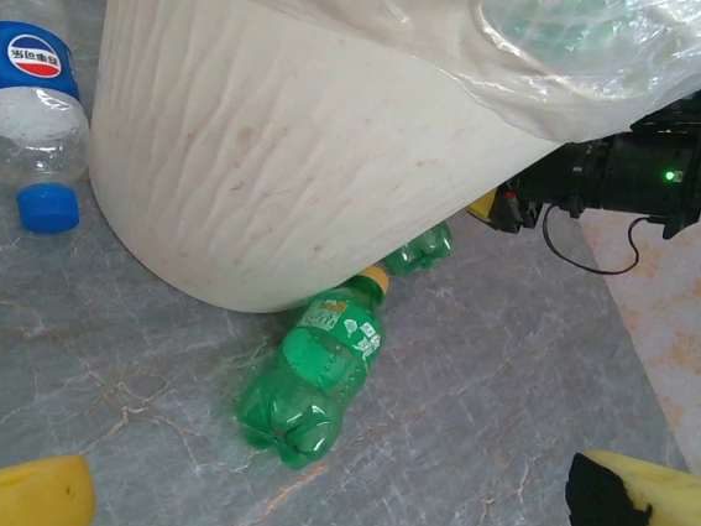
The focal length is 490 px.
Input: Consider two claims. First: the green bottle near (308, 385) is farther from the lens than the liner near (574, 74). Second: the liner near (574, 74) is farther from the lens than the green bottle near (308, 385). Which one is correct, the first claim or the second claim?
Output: the first claim
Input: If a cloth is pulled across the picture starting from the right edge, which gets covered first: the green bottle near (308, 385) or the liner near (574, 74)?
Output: the liner
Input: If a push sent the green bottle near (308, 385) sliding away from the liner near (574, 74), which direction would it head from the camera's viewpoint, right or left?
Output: left
